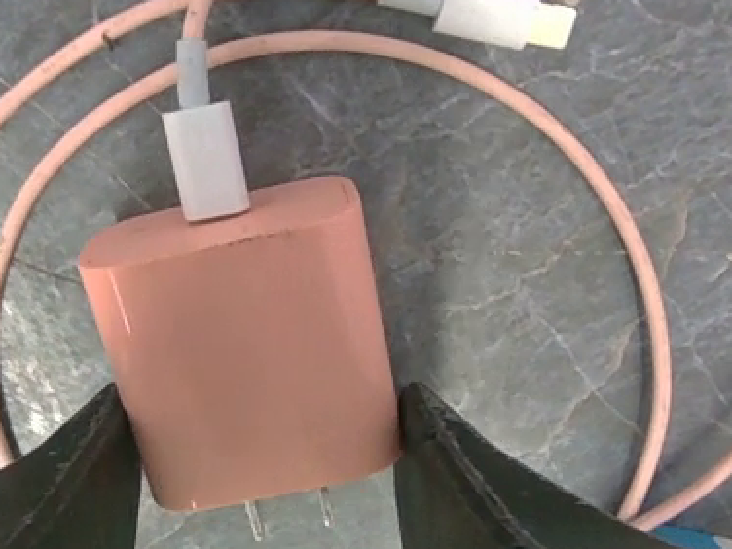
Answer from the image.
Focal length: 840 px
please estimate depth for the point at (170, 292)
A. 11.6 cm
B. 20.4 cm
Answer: A
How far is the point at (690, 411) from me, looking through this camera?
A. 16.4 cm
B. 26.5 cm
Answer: A
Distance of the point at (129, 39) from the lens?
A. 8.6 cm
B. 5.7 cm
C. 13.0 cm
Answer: C
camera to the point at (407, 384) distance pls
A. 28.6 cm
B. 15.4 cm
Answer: B
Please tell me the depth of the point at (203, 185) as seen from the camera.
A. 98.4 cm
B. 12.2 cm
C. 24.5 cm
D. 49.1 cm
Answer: B
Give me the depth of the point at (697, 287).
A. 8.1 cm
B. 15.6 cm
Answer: B
